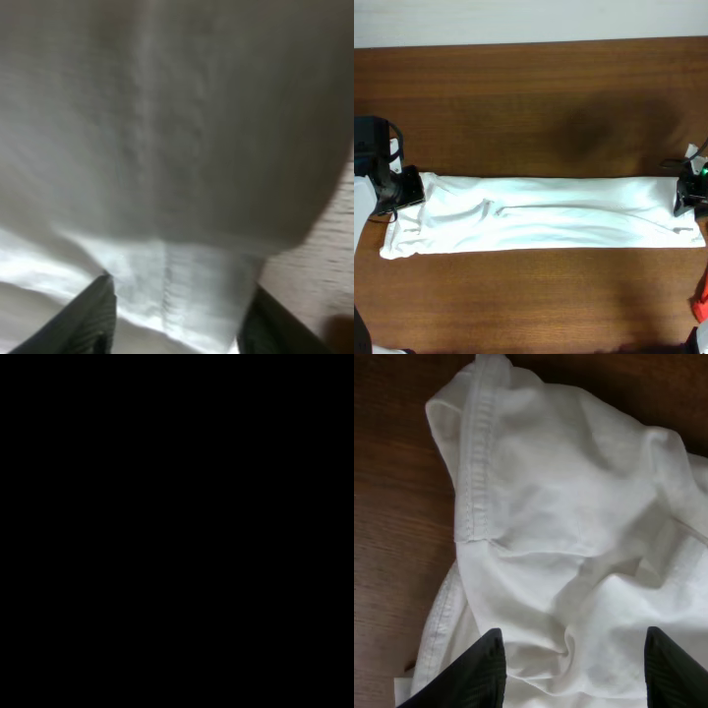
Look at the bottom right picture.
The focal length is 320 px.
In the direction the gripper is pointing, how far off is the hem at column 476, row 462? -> I'd say 0.058 metres.
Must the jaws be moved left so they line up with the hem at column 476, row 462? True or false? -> true
